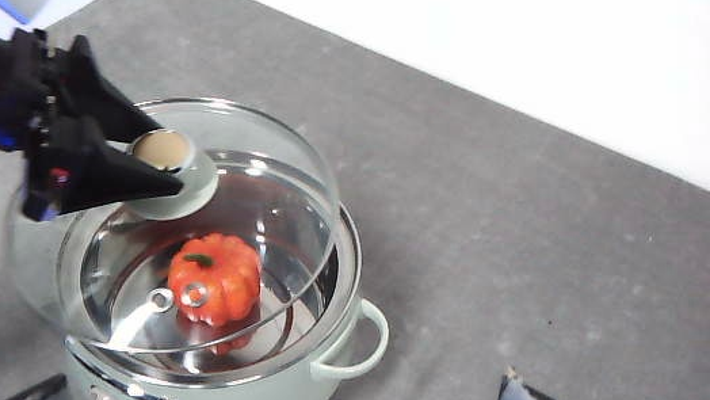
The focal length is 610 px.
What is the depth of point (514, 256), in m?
0.65
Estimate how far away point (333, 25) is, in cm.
90.6
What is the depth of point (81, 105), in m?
0.40
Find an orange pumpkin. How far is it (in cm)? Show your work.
Position in the image: (214, 274)
Endpoints: (214, 233), (214, 326)
Size in the image = 326 - 233 = 93 px
True size ≈ 7.8 cm
Distance = focal length · true size / size in the image = 610 · 7.8 / 93 = 51.2 cm
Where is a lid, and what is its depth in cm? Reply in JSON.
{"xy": [151, 281], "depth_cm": 57.2}
